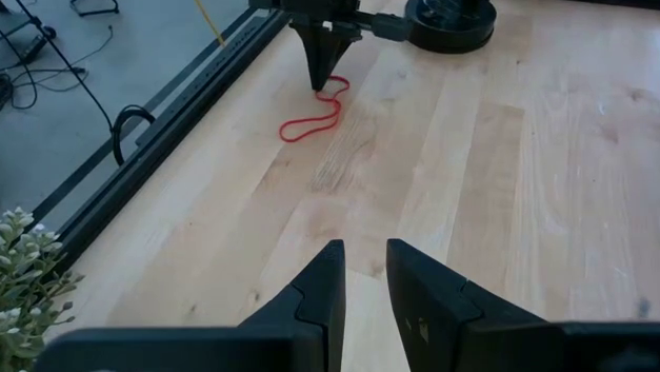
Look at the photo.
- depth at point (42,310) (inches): 6
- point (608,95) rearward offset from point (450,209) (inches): 3
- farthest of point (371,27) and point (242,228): point (371,27)
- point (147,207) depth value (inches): 13
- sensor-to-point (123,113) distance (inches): 50
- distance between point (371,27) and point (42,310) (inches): 14
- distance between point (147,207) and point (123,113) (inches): 45
